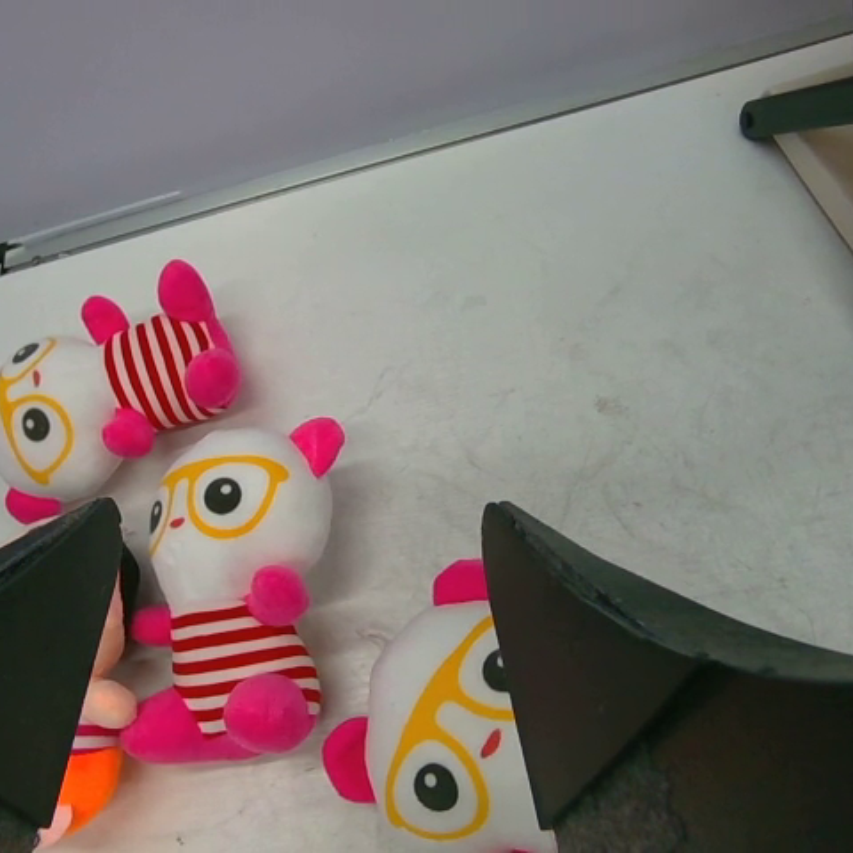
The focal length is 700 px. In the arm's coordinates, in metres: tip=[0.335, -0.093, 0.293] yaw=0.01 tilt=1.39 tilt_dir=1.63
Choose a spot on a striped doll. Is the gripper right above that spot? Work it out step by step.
Striped doll: pixel (75, 407)
Going straight down, the gripper lands at: (421, 673)
Gap right in the picture: about -0.215 m
Gap up in the picture: about 0.170 m
Picture right, in the arm's axes = (cos(yaw), sin(yaw)) = (cos(0.01), sin(0.01)) = (1.000, 0.010)
Picture up, in the arm's axes = (-sin(yaw), cos(yaw)) = (-0.010, 1.000)
Move = gap right * picture right + gap up * picture up = -0.215 * (1.000, 0.010) + 0.170 * (-0.010, 1.000) = (-0.217, 0.168) m
Goal = tip + move = (0.335, -0.093) + (-0.217, 0.168) = (0.118, 0.075) m
Length of the move = sqrt((-0.217)^2 + 0.168^2) = 0.274 m
Lined up (within 0.02 m)? 0.274 >= 0.02, so no
